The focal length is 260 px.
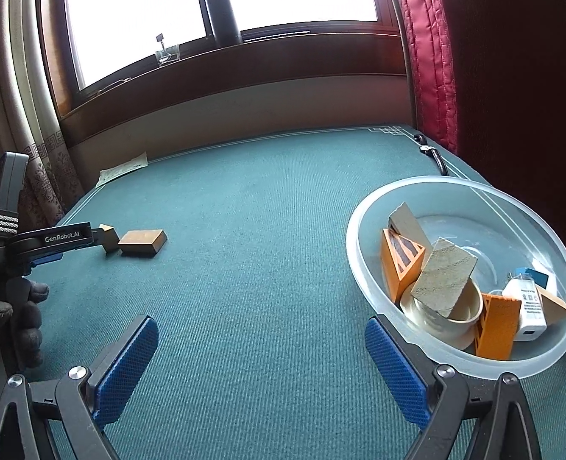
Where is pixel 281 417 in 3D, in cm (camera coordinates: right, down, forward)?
(0.1, 10.9, 12.4)

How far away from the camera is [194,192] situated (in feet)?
1.270

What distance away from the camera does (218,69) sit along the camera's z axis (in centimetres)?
54.5

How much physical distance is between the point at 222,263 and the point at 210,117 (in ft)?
1.644

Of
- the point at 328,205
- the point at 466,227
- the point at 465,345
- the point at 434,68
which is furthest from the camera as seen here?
the point at 434,68

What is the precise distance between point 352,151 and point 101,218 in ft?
1.487

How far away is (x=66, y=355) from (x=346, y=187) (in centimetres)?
37.4

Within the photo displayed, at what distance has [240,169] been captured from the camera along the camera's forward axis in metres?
0.433

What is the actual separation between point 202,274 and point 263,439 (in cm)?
15.7

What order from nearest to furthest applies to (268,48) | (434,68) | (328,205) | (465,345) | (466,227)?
(465,345)
(466,227)
(328,205)
(434,68)
(268,48)

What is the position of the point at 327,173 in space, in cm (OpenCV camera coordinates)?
(6.6, -8.2, 37.3)

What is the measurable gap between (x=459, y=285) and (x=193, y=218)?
0.296 meters

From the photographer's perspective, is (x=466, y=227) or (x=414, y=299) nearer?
(x=414, y=299)

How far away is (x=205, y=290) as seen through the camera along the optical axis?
0.217 meters

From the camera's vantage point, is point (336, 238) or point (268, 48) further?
point (268, 48)

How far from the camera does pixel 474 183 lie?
238 millimetres

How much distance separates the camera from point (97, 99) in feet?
1.819

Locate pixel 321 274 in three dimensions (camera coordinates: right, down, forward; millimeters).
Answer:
(32, 37, 216)

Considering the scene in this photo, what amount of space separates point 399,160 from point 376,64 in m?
0.332

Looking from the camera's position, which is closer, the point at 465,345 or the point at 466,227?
the point at 465,345

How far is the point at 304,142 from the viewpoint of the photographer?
1.656 ft

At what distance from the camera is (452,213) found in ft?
0.831

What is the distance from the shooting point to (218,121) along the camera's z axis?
613 mm
